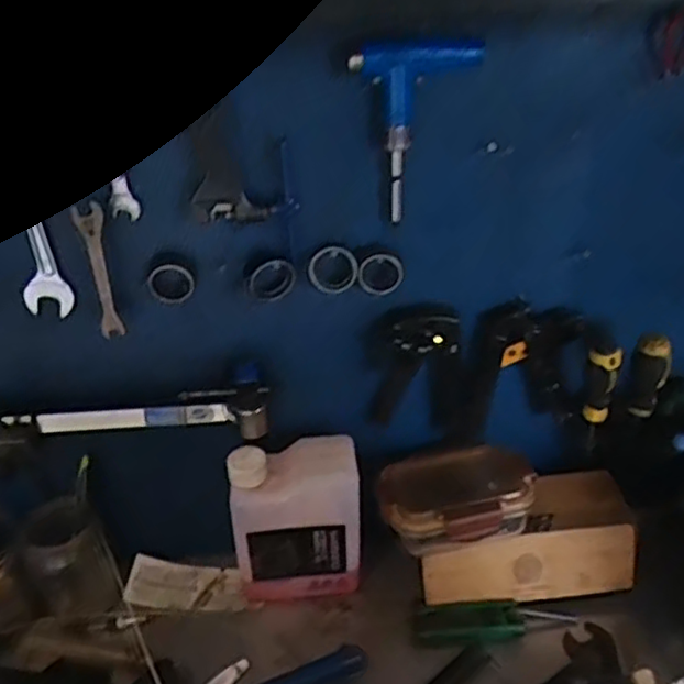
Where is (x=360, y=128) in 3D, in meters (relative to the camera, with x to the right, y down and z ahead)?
(0.014, -0.170, 0.562)

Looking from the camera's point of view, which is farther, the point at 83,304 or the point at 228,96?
the point at 83,304

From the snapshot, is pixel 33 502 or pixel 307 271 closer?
pixel 307 271

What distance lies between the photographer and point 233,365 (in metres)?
0.638

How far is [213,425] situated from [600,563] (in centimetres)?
40.2

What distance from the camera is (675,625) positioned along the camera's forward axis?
0.688m

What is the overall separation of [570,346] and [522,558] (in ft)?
0.703

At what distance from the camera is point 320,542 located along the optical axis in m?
0.695

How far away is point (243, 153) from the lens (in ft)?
1.844

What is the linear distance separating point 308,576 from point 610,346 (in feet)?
1.228

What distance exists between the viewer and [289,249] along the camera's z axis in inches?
23.67

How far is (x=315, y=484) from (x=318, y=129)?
12.76 inches

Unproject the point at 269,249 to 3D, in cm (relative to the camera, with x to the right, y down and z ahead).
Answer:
(-6.1, -7.9, 60.1)

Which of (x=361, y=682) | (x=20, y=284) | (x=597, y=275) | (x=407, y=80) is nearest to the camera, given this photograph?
(x=407, y=80)

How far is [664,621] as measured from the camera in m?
0.691

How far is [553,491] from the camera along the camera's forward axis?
0.718m

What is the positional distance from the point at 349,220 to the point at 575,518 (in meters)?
0.383

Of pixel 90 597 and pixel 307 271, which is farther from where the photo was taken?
pixel 90 597

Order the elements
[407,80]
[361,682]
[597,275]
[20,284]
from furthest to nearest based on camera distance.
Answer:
1. [597,275]
2. [361,682]
3. [20,284]
4. [407,80]

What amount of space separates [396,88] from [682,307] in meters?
0.468

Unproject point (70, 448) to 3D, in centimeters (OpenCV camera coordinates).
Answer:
(-26.0, 10.2, 67.8)

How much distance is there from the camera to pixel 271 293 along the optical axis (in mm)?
613

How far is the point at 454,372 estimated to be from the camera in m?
0.678
